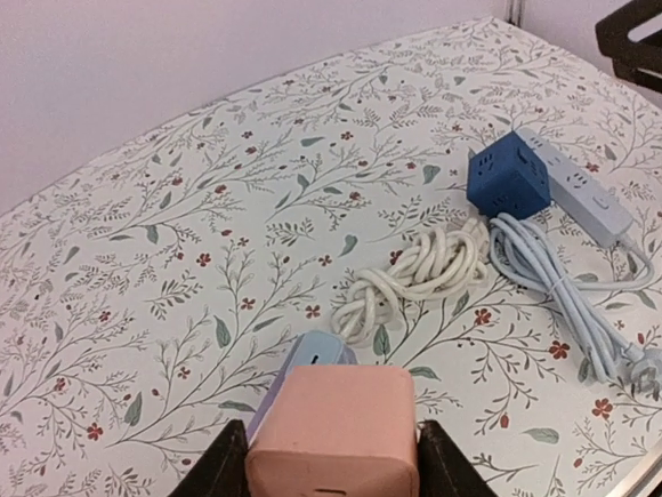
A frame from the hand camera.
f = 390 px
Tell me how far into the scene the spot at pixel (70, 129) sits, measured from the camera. ~509 millimeters.
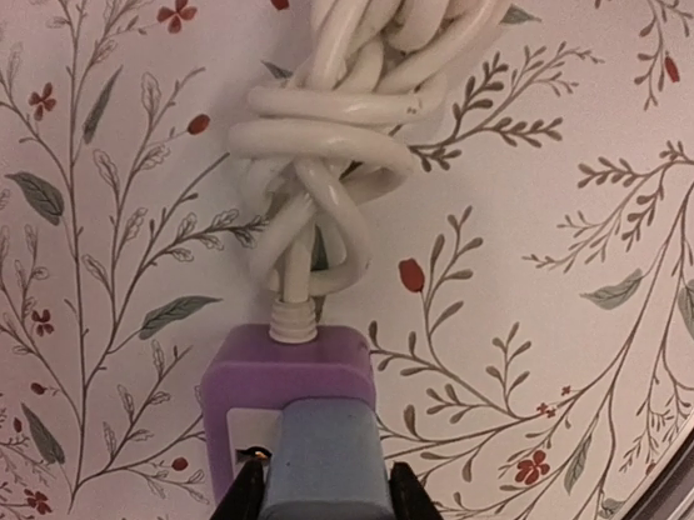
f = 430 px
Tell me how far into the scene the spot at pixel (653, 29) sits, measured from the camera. ~119 millimeters.
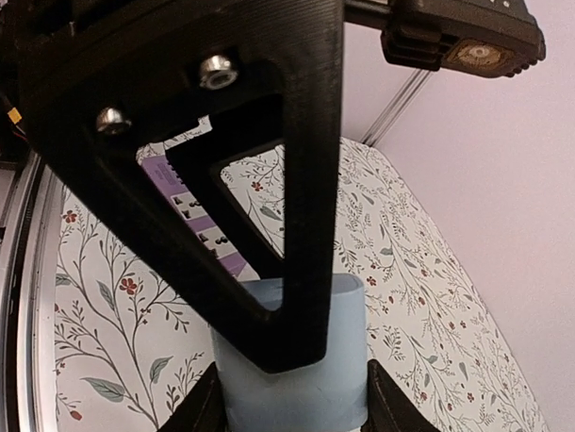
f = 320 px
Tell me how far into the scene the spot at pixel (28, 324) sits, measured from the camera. ~182 millimeters.
